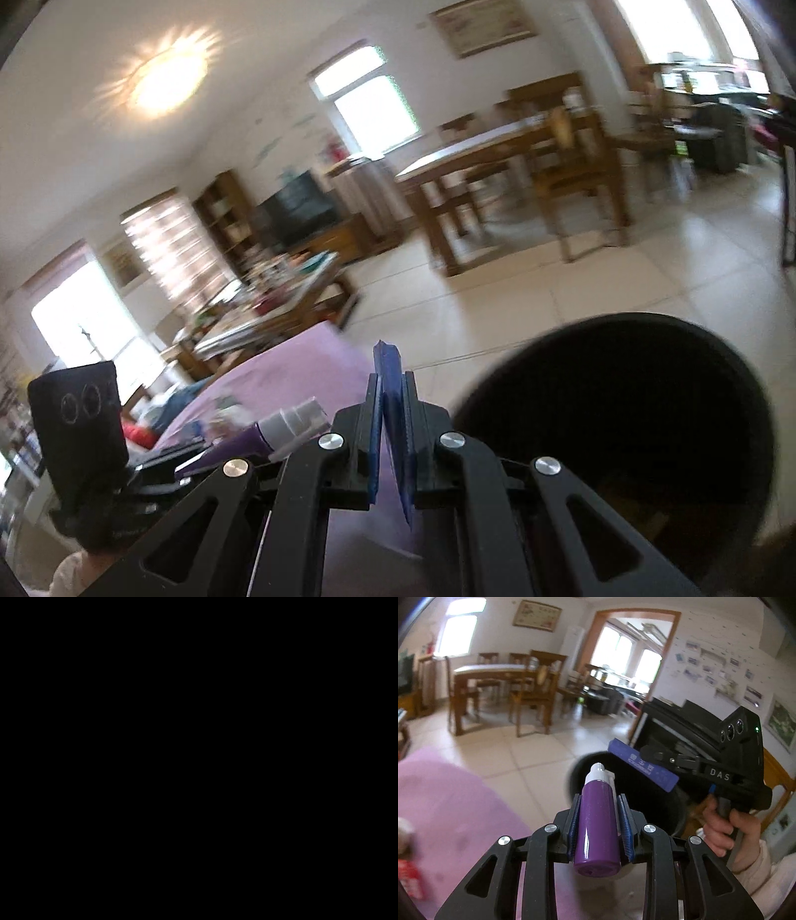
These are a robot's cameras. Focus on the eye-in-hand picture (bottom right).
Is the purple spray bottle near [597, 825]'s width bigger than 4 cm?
no
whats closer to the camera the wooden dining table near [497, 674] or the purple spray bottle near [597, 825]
The purple spray bottle is in front.
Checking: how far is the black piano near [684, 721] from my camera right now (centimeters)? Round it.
Close to 146 cm.
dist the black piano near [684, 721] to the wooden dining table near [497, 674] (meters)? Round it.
I'd say 2.12 m.
